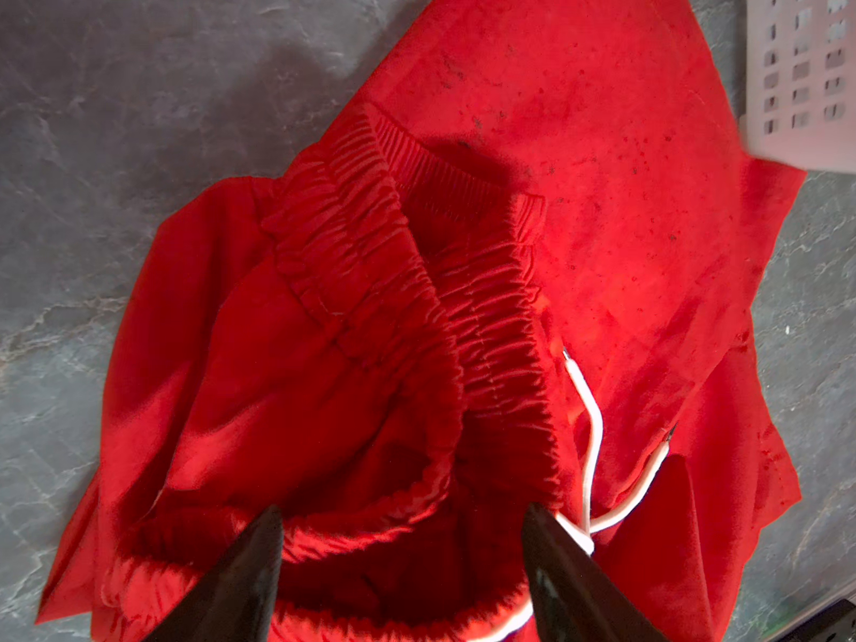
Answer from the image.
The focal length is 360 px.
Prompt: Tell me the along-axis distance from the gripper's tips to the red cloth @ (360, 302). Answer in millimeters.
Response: roughly 35 mm

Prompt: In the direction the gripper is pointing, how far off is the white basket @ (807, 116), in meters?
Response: roughly 0.143 m

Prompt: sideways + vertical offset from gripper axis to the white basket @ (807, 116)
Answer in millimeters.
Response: right by 209 mm, up by 91 mm

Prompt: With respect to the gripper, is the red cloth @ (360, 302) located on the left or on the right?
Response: left

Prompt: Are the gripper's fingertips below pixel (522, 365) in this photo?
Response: yes

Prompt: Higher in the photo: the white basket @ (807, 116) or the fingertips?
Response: the white basket @ (807, 116)

